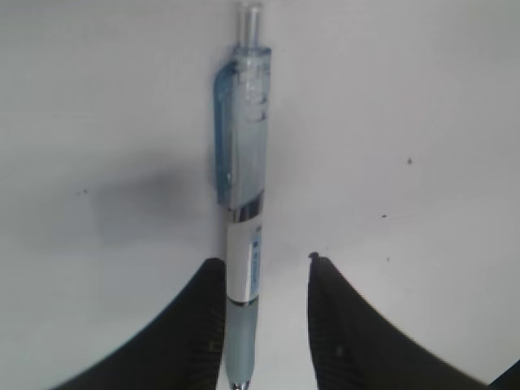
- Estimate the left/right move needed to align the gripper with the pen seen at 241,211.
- 0.8 centimetres left.
